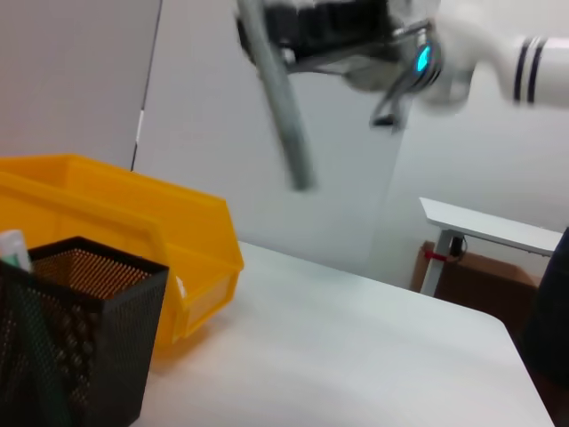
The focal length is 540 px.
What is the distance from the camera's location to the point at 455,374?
0.56 metres

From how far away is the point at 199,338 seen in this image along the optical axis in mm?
507

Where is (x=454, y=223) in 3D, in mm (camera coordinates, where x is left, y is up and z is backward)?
(-637, -28, -1969)

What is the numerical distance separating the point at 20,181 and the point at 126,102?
0.39m

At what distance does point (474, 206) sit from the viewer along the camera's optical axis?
2.69 m

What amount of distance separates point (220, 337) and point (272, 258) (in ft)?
0.95

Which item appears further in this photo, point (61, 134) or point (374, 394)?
point (61, 134)

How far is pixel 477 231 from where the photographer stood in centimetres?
191.6

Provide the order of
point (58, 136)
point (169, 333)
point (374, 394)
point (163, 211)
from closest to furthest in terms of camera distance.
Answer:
point (169, 333) → point (374, 394) → point (163, 211) → point (58, 136)

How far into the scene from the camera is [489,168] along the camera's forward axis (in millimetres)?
2639

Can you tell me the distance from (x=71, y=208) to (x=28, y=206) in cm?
4.2

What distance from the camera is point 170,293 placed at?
1.337 ft

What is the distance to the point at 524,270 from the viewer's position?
2785 mm

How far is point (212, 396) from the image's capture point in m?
0.42

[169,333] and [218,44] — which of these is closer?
[169,333]

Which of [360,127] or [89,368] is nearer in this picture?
[89,368]

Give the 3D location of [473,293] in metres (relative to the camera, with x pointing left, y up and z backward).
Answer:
(-0.887, -0.352, -2.486)

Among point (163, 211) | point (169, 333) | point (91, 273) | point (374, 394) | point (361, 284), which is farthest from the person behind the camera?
point (361, 284)

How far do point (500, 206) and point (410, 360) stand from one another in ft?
7.59

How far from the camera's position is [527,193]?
2641 mm

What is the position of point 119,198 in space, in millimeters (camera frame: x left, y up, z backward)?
(163, 18, -559)

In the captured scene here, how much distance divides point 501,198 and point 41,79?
2464 mm

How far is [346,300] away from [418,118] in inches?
83.32
